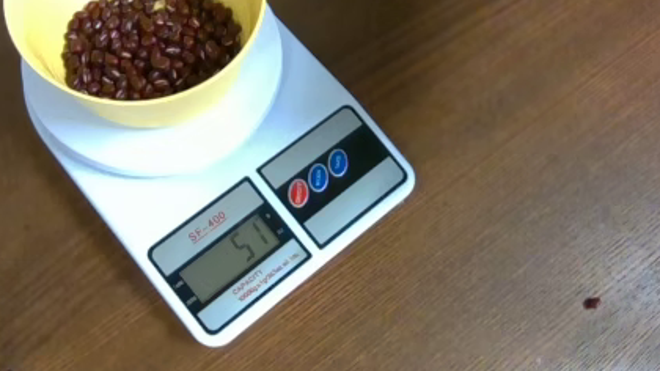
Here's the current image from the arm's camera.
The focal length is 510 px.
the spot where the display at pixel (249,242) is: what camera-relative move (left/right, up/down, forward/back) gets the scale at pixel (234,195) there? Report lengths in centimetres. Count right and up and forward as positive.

(0.8, -2.5, -0.2)

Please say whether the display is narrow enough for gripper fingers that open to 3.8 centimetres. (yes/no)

yes

